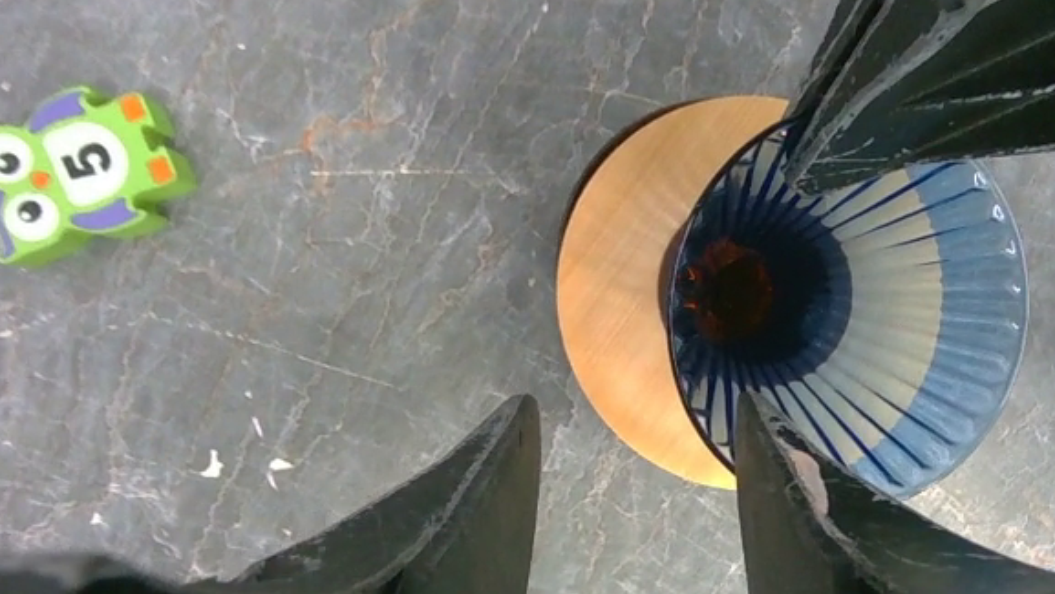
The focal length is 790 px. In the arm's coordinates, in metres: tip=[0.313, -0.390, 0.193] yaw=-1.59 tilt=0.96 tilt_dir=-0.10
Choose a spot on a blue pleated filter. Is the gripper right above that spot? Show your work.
Blue pleated filter: at (845, 298)
Where the gripper would land: (602, 400)
Offset right in the image ≈ 0.068 m
Offset up in the image ≈ 0.029 m
Image right, in the arm's axes = (cos(yaw), sin(yaw)) = (cos(-1.59), sin(-1.59)) = (-0.019, -1.000)
Image up, in the arm's axes = (-sin(yaw), cos(yaw)) = (1.000, -0.019)
Move = offset right × image right + offset up × image up = 0.068 × (-0.019, -1.000) + 0.029 × (1.000, -0.019) = (0.028, -0.069) m
Goal = tip + move = (0.313, -0.390) + (0.028, -0.069) = (0.341, -0.459) m
Distance to move = √(0.028² + (-0.069)²) = 0.074 m
Lined up (within 0.02 m)? 0.074 ≥ 0.02, so no
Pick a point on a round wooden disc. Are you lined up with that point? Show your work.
Round wooden disc: at (646, 185)
Where the gripper would land: (602, 400)
Offset right in the image ≈ 0.013 m
Offset up in the image ≈ 0.064 m
Image right, in the arm's axes = (cos(yaw), sin(yaw)) = (cos(-1.59), sin(-1.59)) = (-0.019, -1.000)
Image up, in the arm's axes = (-sin(yaw), cos(yaw)) = (1.000, -0.019)
Move = offset right × image right + offset up × image up = 0.013 × (-0.019, -1.000) + 0.064 × (1.000, -0.019) = (0.064, -0.014) m
Goal = tip + move = (0.313, -0.390) + (0.064, -0.014) = (0.377, -0.404) m
Distance to move = √(0.064² + (-0.014)²) = 0.066 m
Lined up (within 0.02 m)? 0.066 ≥ 0.02, so no
